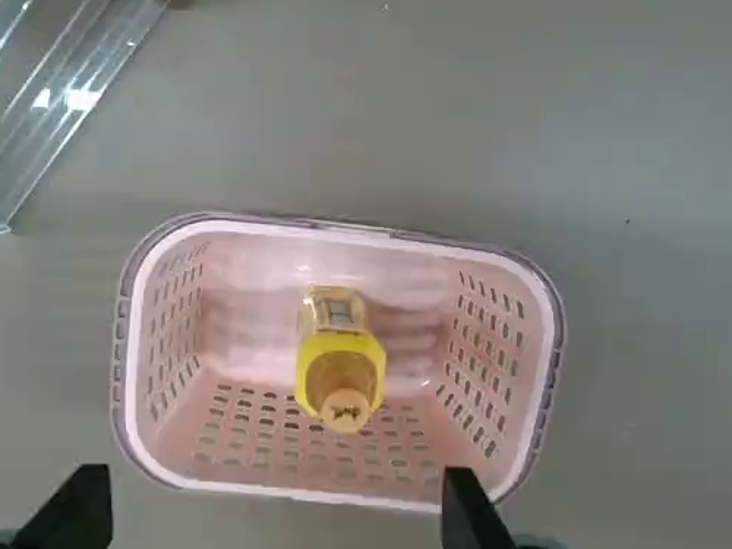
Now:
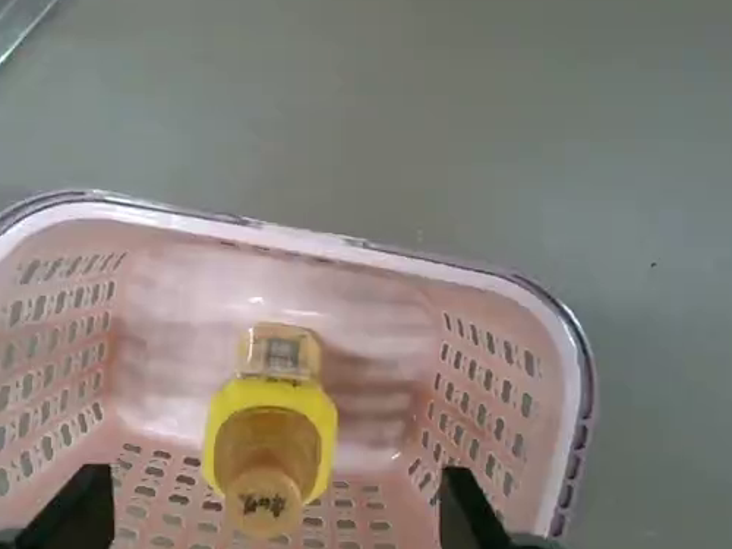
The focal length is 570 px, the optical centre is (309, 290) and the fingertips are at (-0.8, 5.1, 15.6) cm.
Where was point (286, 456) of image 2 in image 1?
[358, 381]
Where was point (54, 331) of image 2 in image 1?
[173, 305]
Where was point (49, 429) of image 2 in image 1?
[172, 376]
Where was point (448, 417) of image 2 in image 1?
[464, 351]
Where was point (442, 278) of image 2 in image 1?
[456, 256]
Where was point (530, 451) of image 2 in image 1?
[522, 371]
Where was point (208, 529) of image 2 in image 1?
[292, 440]
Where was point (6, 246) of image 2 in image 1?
[156, 255]
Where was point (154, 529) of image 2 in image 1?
[255, 441]
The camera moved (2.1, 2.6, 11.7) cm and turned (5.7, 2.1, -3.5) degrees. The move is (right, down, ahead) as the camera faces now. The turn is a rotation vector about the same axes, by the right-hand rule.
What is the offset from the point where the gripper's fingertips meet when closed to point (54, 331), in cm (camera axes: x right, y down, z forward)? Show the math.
Match in image 1: (173, 305)
Lens distortion: small
With the camera's turn undone = (173, 305) rotated by (-5.7, -2.1, 3.5) degrees = (147, 353)
Disparity in x = 147 - 54 = 93 px
Pixels from centre = 147 - 309 = -162 px
Depth = (focal length · move right - pixels from centre · move ahead) / disparity = (570 · 2.1 - (-162) · 11.7) / 93 = (1197 - (-1895.4)) / 93 = 3092.4 / 93 = 33.3 cm
Right of the camera = (x - centre x) · depth / focal length = (54 - 309) · 33.3 / 570 = -14.9 cm
Down from the camera = (y - centre y) · depth / focal length = (331 - 290) · 33.3 / 570 = 2.4 cm
Offset = (right, down, depth) - fingertips = (-14.9, 2.4, 33.3) - (-0.8, 5.1, 15.6) = (-14.1, -2.7, 17.7) cm
Between the fingers? no
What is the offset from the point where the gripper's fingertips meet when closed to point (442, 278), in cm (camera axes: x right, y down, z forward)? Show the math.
Match in image 1: (456, 256)
Lens distortion: small
With the camera's turn undone = (456, 256) rotated by (-5.7, -2.1, 3.5) degrees = (434, 321)
Disparity in y = 321 - 278 = 43 px
Pixels from centre = 321 - 290 = 31 px
Depth = (focal length · move down - pixels from centre · move ahead) / disparity = (570 · 2.6 - 31 · 11.7) / 43 = (1482 - 362.7) / 43 = 1119.3 / 43 = 26.0 cm
Right of the camera = (x - centre x) · depth / focal length = (442 - 309) · 26.0 / 570 = 6.1 cm
Down from the camera = (y - centre y) · depth / focal length = (278 - 290) · 26.0 / 570 = -0.5 cm
Offset = (right, down, depth) - fingertips = (6.1, -0.5, 26.0) - (-0.8, 5.1, 15.6) = (6.9, -5.6, 10.4) cm
Between the fingers? no
